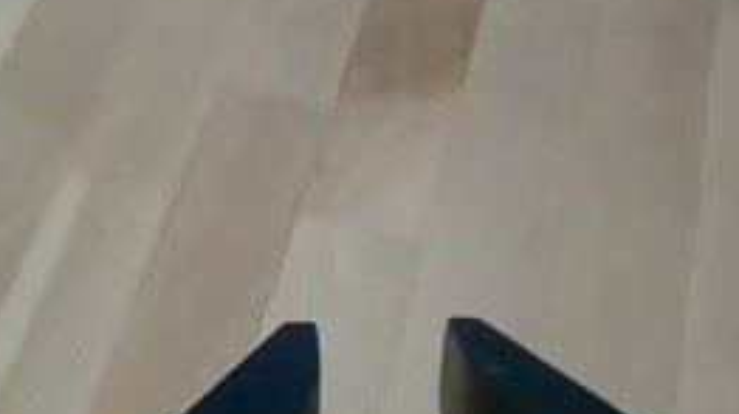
Prompt: Depth reading at point x=356, y=237? Tell me briefly.
Response: It's about 34.2 cm away.

Prompt: How far away from the viewer does point x=579, y=412 sit? Tell me briefly.
Response: Roughly 8.0 cm.

Prompt: What's the depth of point x=492, y=195 in this frame? Tell me briefly.
Response: It's roughly 35.1 cm from the lens.

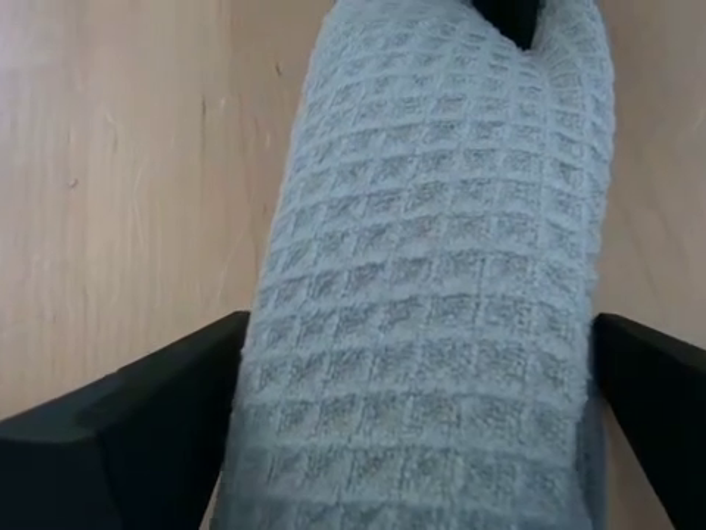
Prompt: Depth reading at point x=375, y=239? Tell me briefly.
Response: It's about 8.4 cm away.

Prompt: How far away from the viewer does point x=100, y=317 sit? Tell me briefly.
Response: Roughly 10.6 cm.

Prompt: What's the depth of point x=361, y=119 in this frame? Tell me briefly.
Response: It's roughly 9.3 cm from the lens.

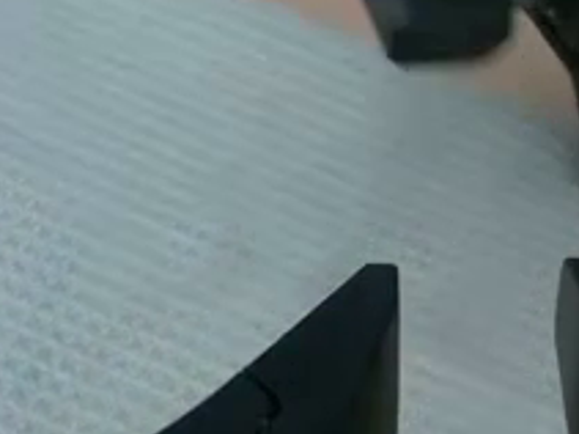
Prompt: Depth reading at point x=171, y=350? Tell me briefly.
Response: It's about 27.6 cm away.

Prompt: How far away from the viewer does point x=517, y=204 sit? Tell me briefly.
Response: Roughly 30.4 cm.

Prompt: What's the depth of point x=445, y=402 in this frame? Tell me briefly.
Response: It's roughly 27.0 cm from the lens.

